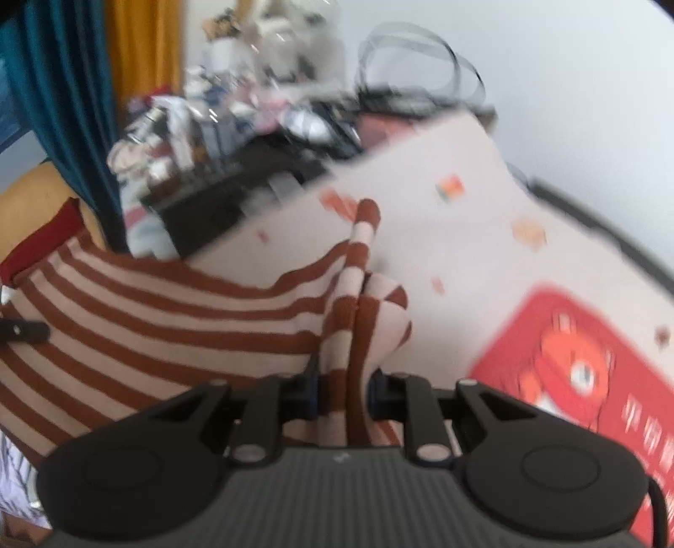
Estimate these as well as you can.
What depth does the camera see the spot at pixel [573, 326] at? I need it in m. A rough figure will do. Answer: 0.24 meters
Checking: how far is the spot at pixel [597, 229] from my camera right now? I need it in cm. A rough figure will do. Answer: 35 centimeters
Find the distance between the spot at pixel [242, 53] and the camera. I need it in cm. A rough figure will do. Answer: 67 centimeters
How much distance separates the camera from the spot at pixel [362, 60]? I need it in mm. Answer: 610 millimeters
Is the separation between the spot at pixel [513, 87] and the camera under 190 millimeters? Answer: No
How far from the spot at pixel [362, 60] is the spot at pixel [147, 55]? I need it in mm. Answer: 854 millimeters
